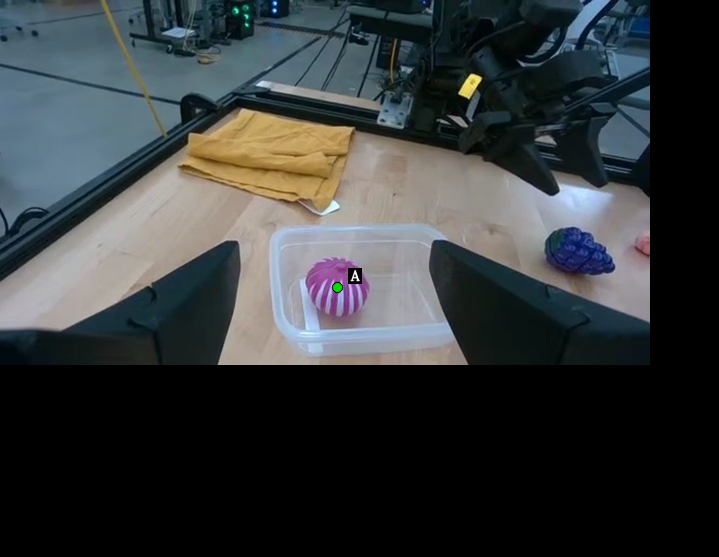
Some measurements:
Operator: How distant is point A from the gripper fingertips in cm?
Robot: about 20.3 centimeters
